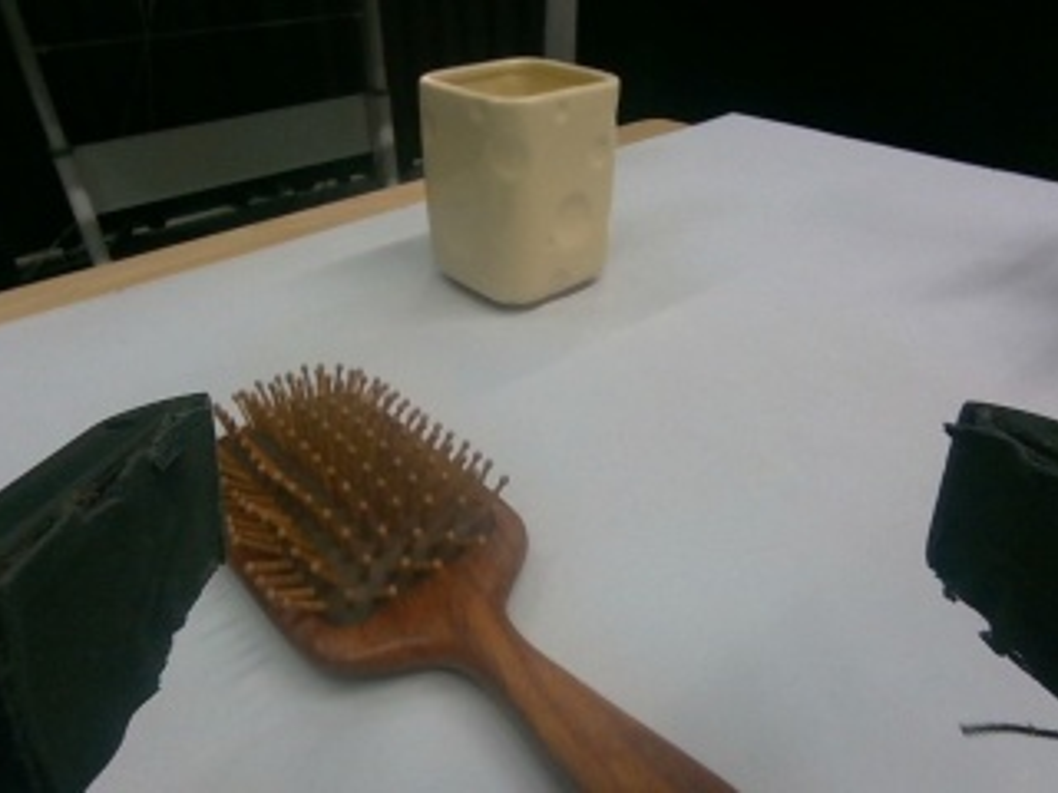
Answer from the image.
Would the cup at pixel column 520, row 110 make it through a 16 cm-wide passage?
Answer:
yes
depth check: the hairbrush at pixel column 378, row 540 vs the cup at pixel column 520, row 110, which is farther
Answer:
the cup
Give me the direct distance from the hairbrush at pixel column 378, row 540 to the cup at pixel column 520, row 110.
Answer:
0.210 m
